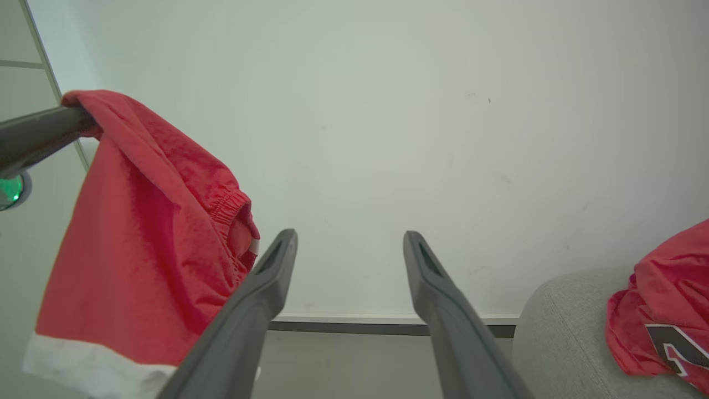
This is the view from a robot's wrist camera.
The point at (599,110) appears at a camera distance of 48.0 cm.
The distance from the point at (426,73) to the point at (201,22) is 51.9 cm.
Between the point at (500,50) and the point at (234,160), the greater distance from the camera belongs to the point at (234,160).
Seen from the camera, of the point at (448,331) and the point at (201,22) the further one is the point at (201,22).
